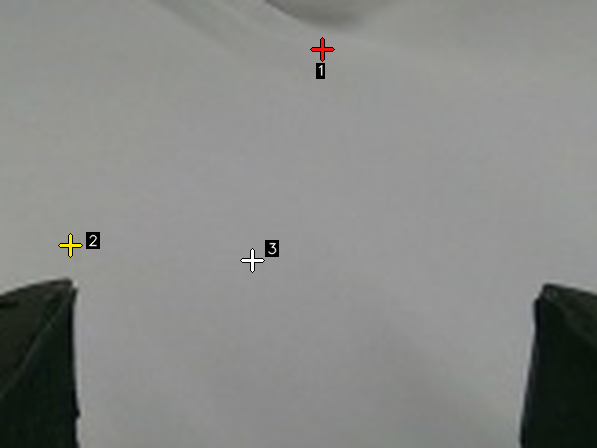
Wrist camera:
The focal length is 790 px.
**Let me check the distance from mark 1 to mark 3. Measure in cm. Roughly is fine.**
9

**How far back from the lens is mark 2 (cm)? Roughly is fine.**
19

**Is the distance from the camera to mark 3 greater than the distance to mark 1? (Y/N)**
N

